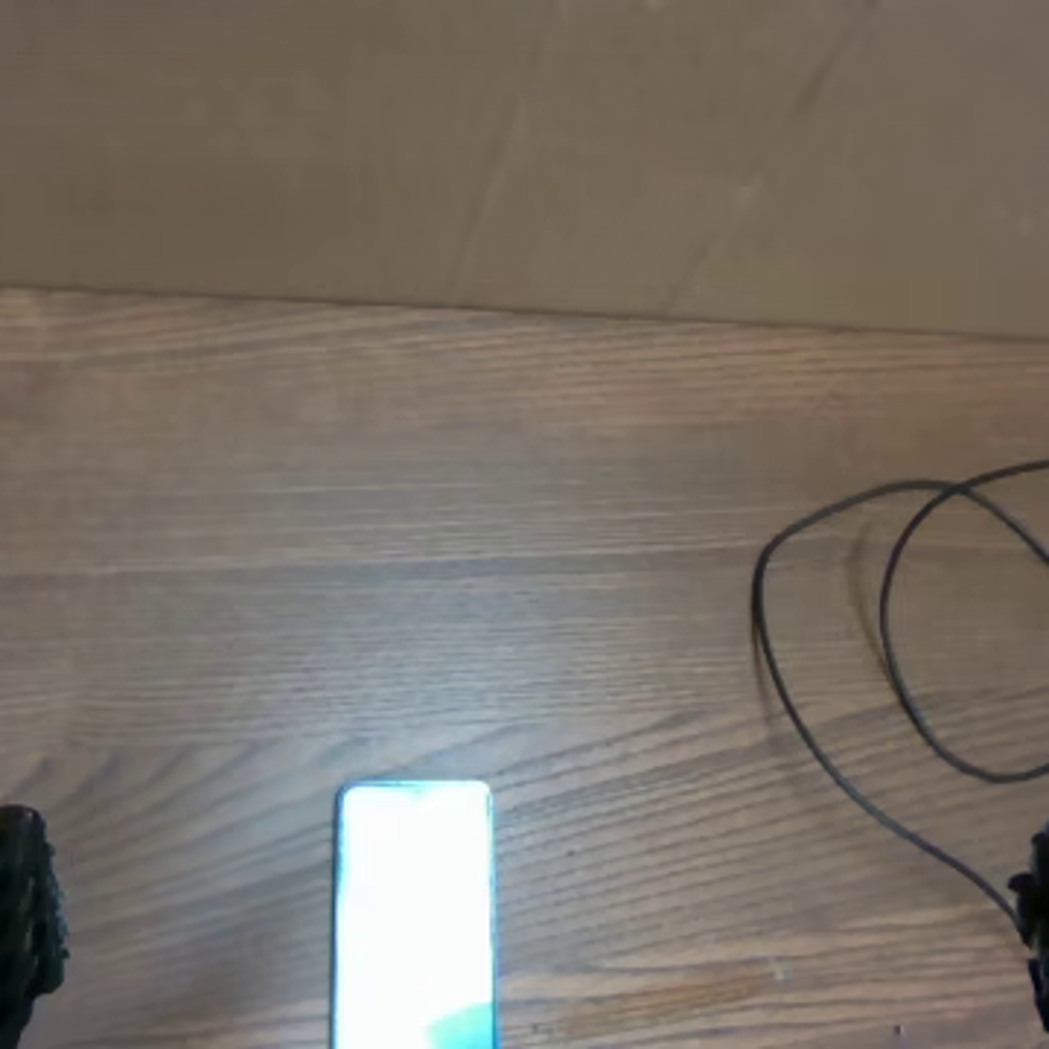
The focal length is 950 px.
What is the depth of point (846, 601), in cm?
58.5
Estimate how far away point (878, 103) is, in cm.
47.3
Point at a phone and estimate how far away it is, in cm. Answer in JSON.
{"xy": [412, 922], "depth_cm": 44.7}
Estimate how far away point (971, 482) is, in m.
0.648
